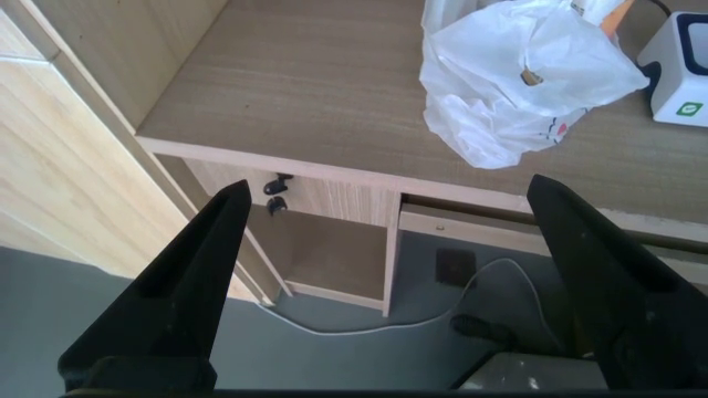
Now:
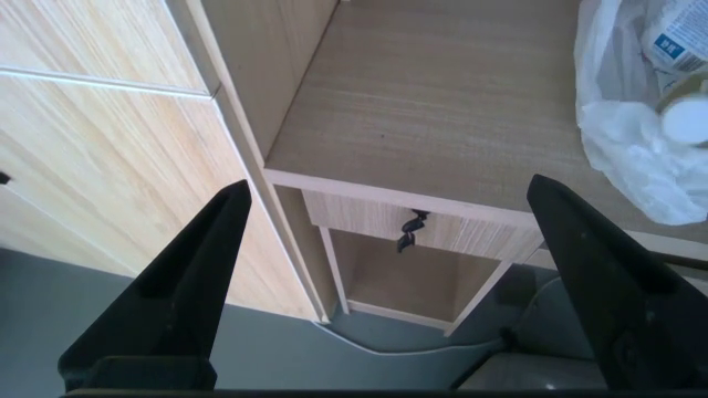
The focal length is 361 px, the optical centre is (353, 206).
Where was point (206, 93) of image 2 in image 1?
[42, 58]
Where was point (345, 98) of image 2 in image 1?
[222, 74]
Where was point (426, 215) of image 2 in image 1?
[289, 178]
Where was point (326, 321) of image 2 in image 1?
[269, 303]
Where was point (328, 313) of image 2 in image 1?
[269, 295]
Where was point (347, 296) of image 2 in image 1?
[284, 277]
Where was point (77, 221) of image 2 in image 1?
[3, 200]
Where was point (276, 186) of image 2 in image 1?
[156, 155]
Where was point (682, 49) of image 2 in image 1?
hidden
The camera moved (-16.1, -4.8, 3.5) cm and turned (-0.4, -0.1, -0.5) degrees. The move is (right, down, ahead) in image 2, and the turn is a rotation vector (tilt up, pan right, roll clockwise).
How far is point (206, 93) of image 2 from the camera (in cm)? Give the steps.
Match in image 1: (42, 58)
Lens distortion: small
Without the rotation = (42, 58) rotated by (0.4, 0.1, 0.5) degrees = (44, 53)
Parallax in x = 44 - 206 = -162 px
Pixels from centre = 44 - 353 = -309 px
Depth = (focal length * move right - pixels from centre * move ahead) / parallax = (361 * (-16.1) - (-309) * 3.5) / (-162) = (-5812.1 - (-1081.5)) / (-162) = -4730.6 / (-162) = 29.2 cm
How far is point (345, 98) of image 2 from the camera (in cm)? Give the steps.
Match in image 1: (222, 74)
Lens distortion: small
Without the rotation = (222, 74) rotated by (0.4, 0.1, 0.5) degrees = (224, 70)
Parallax in x = 224 - 345 = -121 px
Pixels from centre = 224 - 353 = -129 px
Depth = (focal length * move right - pixels from centre * move ahead) / parallax = (361 * (-16.1) - (-129) * 3.5) / (-121) = (-5812.1 - (-451.5)) / (-121) = -5360.6 / (-121) = 44.3 cm
